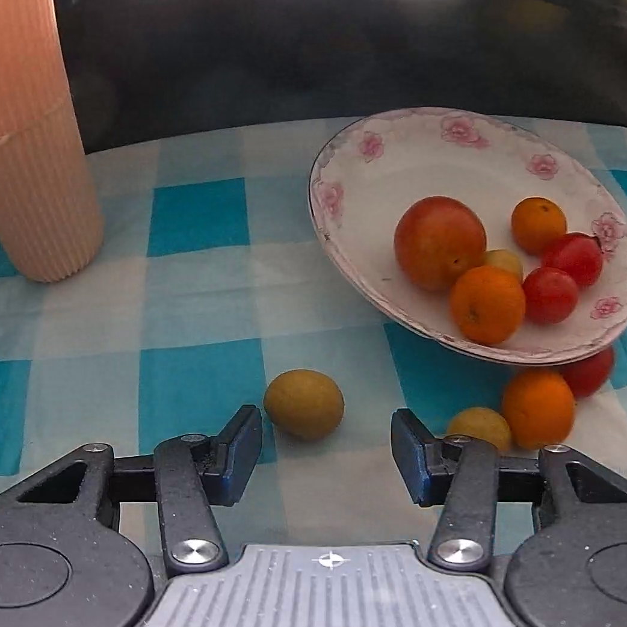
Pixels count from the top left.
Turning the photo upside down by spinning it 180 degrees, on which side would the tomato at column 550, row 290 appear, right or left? left
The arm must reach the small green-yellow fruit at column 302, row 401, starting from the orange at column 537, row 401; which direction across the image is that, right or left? left
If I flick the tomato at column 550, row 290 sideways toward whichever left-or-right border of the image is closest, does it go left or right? right
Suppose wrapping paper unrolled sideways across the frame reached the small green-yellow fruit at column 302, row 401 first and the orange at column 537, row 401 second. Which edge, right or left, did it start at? left
